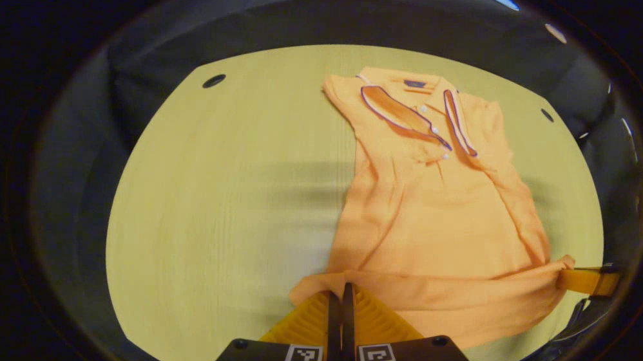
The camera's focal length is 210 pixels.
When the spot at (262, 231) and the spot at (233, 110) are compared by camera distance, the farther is the spot at (233, 110).
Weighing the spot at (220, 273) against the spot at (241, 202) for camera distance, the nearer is the spot at (220, 273).
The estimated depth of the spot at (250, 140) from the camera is 12 inches.
